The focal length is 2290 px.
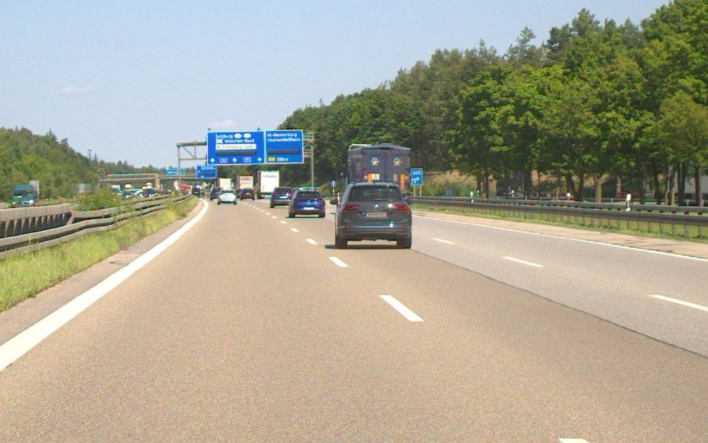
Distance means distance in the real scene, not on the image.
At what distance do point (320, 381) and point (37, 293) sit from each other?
1176cm

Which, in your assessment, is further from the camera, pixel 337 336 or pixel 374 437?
pixel 337 336

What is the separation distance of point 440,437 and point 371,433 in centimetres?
45

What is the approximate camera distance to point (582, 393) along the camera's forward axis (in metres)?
16.3

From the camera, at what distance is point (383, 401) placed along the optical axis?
15545 millimetres

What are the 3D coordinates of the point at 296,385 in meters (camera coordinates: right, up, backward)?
(-0.42, -1.20, -16.85)

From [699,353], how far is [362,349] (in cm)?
296

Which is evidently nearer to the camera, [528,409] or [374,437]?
[374,437]

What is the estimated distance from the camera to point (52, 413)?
47.8ft

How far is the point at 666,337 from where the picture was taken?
870 inches

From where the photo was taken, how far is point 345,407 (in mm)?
15282

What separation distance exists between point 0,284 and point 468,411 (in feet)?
39.8

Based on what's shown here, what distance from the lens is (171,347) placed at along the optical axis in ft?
66.9

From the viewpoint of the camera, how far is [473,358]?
19.4 m

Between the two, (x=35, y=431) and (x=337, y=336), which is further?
(x=337, y=336)

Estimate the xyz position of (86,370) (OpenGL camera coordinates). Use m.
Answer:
(-2.10, -1.16, -17.87)

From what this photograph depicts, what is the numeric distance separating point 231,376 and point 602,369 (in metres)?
3.06

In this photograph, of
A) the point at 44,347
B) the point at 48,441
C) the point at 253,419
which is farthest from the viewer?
the point at 44,347

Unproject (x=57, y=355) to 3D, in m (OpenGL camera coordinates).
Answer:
(-2.52, -1.13, -19.36)

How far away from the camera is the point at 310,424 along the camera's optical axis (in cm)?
1411

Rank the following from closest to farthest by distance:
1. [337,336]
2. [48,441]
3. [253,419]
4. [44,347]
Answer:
[48,441] < [253,419] < [44,347] < [337,336]

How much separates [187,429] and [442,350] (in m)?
6.89

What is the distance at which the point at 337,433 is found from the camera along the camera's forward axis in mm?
13627
